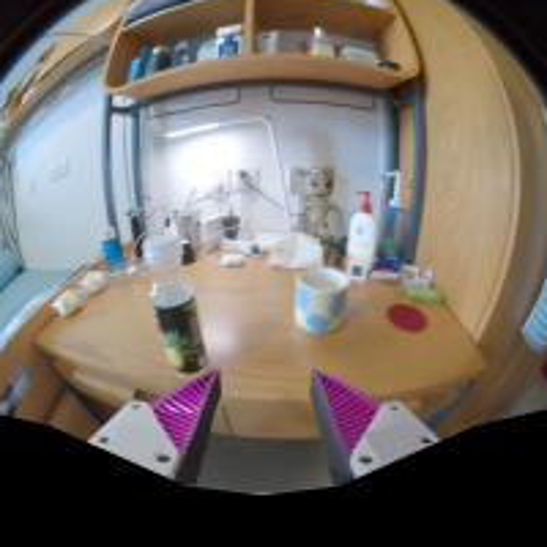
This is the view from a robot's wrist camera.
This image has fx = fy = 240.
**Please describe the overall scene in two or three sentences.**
A wooden desk stands against a pale wall, with a wooden shelf holding assorted items above it and a lit lamp behind it. On the desk are a bottle with a dark label, a white and blue mug, a pump bottle, a red disc and various small items and cables. Two gripper jaws with magenta ribbed inner surfaces extend into view from the bottom of the picture.

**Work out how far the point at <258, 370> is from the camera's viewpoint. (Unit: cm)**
30.0

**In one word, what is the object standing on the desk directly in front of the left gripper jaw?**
Bottle

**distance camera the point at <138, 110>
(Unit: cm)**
58.1

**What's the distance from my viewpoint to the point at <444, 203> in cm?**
42.4

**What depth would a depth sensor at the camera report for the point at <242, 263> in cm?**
61.2

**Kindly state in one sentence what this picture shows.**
The picture shows a gripper facing a cluttered wooden desk in what appears to be a bedroom or dormitory room.

